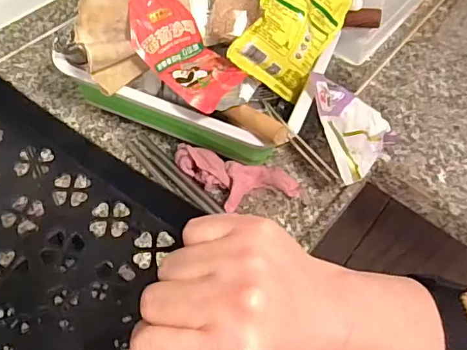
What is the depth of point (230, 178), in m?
0.64
